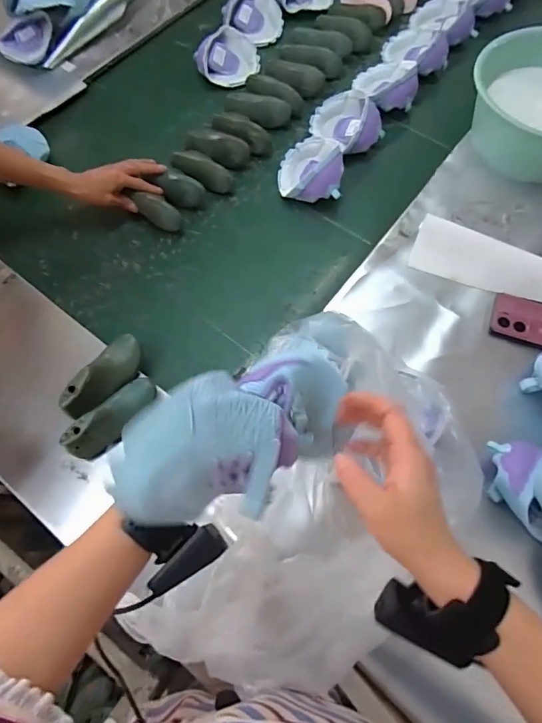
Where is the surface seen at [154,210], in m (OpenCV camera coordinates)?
(-0.214, -0.278, 0.778)

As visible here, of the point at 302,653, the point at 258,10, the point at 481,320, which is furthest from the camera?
the point at 258,10

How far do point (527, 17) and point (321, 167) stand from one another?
3.405ft

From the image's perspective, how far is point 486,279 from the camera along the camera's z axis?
72.2cm

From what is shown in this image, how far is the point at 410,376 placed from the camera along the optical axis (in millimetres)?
587

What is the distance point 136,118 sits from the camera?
96.6 cm

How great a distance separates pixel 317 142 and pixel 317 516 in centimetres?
69.6

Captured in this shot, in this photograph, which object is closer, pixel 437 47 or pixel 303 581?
pixel 303 581

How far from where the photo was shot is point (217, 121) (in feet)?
2.868

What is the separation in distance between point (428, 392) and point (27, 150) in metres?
0.904

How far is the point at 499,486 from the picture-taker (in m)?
0.540

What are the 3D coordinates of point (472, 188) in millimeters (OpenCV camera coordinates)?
(386, -331, 813)

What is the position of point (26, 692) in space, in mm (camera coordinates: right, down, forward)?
(-163, 222, 284)

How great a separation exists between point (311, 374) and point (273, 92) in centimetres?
79.1

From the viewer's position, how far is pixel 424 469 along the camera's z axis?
0.958 ft

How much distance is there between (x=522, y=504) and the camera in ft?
1.653

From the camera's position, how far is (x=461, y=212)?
790mm

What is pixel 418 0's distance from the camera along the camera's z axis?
3.575 ft

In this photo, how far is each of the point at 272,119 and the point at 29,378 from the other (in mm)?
724

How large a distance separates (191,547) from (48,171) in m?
0.697

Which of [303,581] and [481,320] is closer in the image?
[303,581]

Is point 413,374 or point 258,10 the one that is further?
point 258,10

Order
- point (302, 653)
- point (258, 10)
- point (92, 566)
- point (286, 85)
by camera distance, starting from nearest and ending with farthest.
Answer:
1. point (92, 566)
2. point (302, 653)
3. point (286, 85)
4. point (258, 10)
